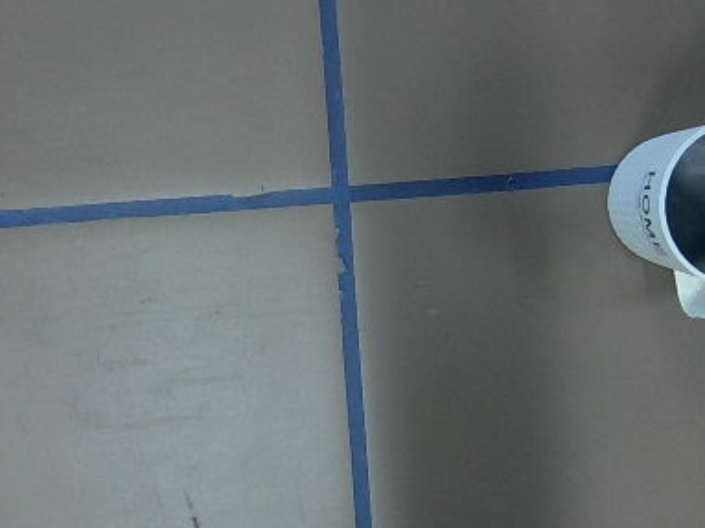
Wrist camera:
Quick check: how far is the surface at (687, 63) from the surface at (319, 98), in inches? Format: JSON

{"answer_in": 8.5}

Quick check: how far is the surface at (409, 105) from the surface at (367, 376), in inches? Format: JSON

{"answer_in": 6.4}

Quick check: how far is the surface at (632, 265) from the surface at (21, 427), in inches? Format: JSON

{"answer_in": 15.0}

